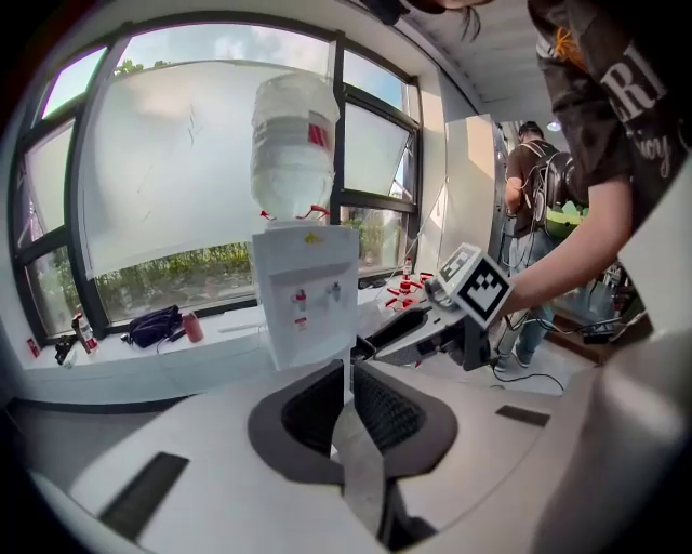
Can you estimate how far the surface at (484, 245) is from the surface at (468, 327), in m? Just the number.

1.306

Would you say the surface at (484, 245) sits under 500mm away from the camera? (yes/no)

No.

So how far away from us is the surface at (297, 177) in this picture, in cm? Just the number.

38.0

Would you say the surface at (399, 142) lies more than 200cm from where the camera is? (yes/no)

No.

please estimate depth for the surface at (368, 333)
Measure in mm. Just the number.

1154

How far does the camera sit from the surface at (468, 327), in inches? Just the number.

6.6

